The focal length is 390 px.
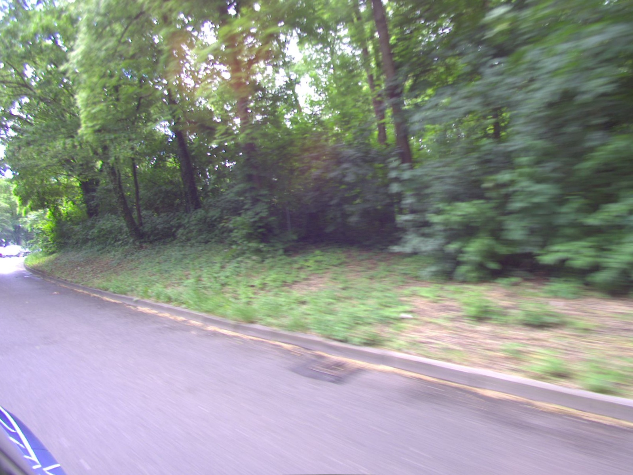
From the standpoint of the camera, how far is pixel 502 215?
6372mm

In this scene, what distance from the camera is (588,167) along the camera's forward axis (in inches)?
209

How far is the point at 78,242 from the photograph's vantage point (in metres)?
24.3

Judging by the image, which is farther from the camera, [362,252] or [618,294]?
[362,252]

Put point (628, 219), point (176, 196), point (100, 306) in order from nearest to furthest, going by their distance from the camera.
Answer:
point (628, 219)
point (100, 306)
point (176, 196)

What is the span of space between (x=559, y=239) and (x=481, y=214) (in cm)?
113

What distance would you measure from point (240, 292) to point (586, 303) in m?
5.99

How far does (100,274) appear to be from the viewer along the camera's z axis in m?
14.4

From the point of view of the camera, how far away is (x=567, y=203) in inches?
220

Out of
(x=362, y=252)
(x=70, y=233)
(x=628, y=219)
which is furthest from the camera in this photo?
(x=70, y=233)

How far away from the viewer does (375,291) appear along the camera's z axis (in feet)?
23.6

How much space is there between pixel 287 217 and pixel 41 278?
11.6m

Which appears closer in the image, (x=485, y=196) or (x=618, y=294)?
(x=618, y=294)

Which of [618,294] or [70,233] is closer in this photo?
[618,294]

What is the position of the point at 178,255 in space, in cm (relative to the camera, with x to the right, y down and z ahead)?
(-477, 62, 1387)

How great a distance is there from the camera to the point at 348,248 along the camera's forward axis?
11.2 metres

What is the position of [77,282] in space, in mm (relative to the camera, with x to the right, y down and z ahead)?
(-8105, 1473, 13766)

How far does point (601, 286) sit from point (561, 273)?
800 millimetres

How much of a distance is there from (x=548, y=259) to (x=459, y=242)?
154cm

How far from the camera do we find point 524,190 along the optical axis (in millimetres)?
6210

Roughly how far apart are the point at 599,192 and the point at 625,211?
26.9 inches

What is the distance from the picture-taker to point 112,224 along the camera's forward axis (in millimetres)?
20653

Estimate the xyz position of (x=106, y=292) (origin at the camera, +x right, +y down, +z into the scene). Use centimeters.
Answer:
(-555, 142, 1071)
